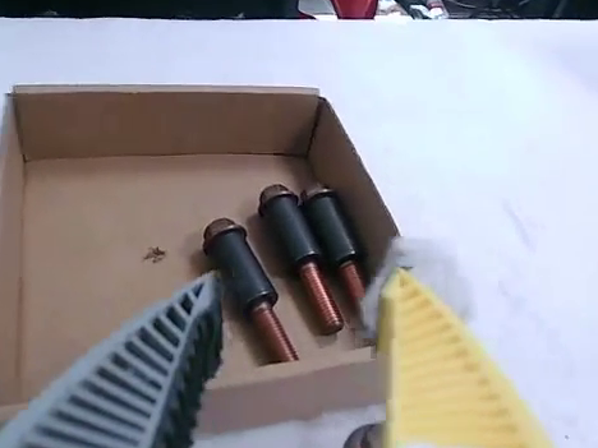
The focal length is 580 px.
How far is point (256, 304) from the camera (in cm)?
23.3
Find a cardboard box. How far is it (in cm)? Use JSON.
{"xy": [113, 174], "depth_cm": 29.1}
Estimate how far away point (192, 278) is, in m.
0.254
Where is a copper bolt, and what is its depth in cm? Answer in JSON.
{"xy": [322, 303], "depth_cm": 24.5}
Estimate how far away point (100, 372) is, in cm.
9.4
